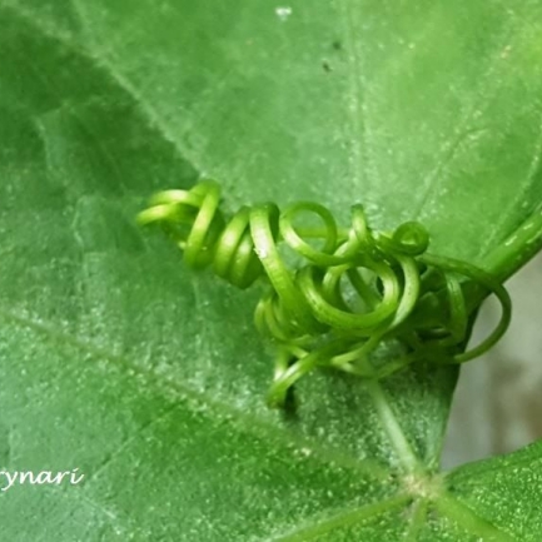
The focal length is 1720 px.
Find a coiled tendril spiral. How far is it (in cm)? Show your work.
Position in the image: (333, 283)
Opposite edges: (138, 215), (498, 338)
Span in the image = sqrt((498 - 138)^2 + (338 - 215)^2) = 380 px
Real span ≈ 4.3 cm
Distance = focal length * real span / span in the image = 1720 * 4.3 / 380 = 19.5 cm
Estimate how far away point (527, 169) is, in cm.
20.1
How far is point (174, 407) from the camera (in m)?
0.196
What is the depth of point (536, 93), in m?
0.201
